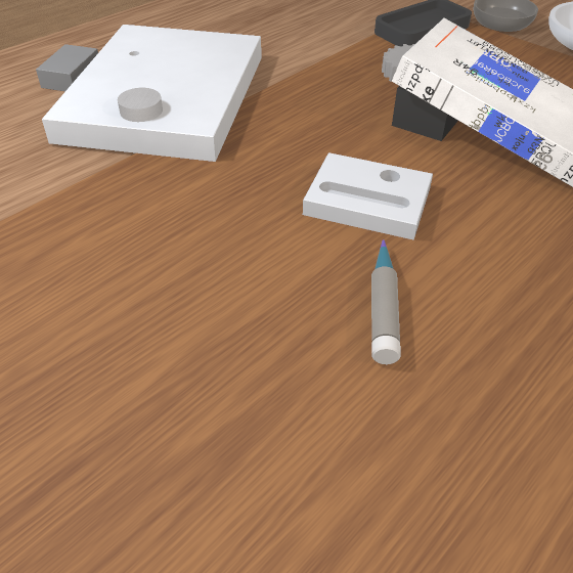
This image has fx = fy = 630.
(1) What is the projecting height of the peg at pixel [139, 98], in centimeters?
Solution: 1.0 cm.
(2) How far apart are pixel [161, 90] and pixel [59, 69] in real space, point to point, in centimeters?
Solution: 10.1 cm.
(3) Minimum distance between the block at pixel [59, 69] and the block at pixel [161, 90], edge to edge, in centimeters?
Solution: 1.0 cm.
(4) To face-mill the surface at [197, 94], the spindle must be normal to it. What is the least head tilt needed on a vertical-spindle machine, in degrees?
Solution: 0 deg.
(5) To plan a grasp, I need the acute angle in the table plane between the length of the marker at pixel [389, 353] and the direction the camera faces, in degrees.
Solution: 5 deg.
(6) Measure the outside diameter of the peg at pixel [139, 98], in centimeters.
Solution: 3.1 cm.
